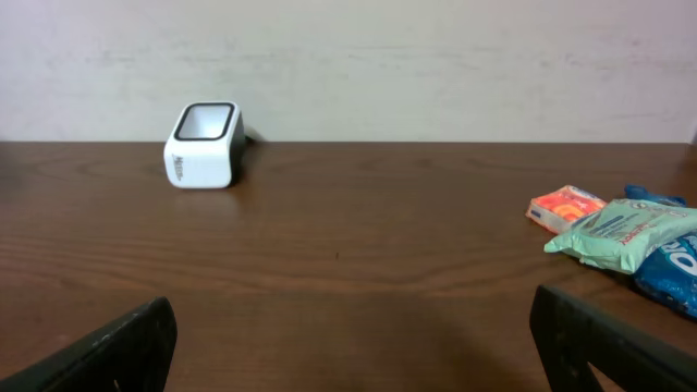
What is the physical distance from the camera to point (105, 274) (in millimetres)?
348

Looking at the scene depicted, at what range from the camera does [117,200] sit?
0.47 m

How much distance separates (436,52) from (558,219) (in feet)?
1.01

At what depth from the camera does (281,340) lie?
28.3cm

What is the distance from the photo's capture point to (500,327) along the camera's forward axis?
0.29m

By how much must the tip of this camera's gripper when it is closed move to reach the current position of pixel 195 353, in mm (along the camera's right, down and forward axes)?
(-117, 89, 179)

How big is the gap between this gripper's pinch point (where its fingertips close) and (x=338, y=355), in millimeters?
197

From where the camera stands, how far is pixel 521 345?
0.27 meters

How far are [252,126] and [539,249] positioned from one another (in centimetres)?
47.6

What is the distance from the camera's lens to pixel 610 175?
1.650 feet

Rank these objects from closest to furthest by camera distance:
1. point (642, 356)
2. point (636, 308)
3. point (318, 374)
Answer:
point (642, 356), point (318, 374), point (636, 308)

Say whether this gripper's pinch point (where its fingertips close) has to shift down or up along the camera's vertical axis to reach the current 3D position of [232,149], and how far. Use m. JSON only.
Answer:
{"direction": "up", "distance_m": 0.096}

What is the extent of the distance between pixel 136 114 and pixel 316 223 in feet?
1.39

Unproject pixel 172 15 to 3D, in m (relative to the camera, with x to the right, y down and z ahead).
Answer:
(-0.262, -0.271, 0.531)

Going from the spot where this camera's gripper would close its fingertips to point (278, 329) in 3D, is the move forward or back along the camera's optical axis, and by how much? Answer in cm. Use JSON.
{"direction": "forward", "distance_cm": 19.7}

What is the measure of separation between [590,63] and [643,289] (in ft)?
1.26

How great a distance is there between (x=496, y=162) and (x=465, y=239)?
213 mm

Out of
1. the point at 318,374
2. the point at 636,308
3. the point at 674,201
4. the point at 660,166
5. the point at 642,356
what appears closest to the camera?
the point at 642,356

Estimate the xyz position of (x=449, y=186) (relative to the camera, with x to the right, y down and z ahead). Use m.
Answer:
(0.143, -0.011, 0.486)

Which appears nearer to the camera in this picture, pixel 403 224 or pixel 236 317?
pixel 236 317

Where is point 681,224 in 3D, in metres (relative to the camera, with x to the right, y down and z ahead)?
(0.312, 0.028, 0.325)

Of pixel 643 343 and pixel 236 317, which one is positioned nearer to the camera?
pixel 643 343

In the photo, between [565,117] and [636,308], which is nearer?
[636,308]

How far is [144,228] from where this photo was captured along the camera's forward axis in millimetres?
416

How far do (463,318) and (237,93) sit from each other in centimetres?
48.6

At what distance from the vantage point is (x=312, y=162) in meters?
0.56

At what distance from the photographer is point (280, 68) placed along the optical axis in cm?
56.3
